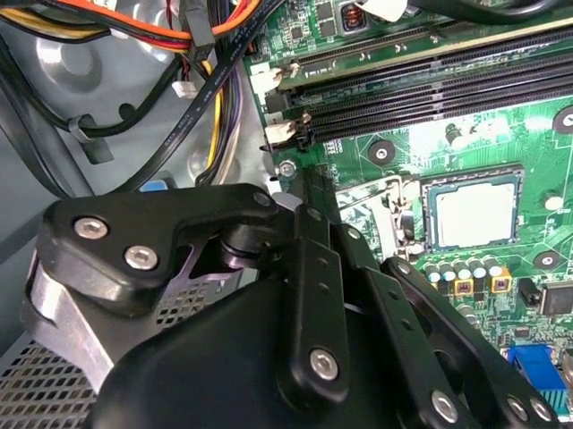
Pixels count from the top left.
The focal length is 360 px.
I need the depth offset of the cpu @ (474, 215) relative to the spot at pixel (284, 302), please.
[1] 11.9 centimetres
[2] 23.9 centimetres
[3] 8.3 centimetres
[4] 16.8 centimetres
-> [3]
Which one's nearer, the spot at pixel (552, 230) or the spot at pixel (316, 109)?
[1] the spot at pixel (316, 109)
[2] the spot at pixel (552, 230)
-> [1]
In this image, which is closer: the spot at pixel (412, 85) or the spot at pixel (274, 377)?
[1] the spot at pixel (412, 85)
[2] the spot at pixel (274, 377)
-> [2]
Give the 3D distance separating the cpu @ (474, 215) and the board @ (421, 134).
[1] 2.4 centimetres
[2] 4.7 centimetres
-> [2]
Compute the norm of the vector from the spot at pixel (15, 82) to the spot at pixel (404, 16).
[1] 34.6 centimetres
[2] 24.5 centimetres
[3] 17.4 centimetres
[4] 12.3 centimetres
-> [3]
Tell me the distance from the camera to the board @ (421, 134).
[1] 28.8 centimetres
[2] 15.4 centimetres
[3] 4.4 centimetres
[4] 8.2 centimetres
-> [2]
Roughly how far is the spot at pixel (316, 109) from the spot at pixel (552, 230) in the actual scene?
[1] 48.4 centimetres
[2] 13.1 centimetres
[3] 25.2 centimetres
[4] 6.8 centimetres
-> [2]
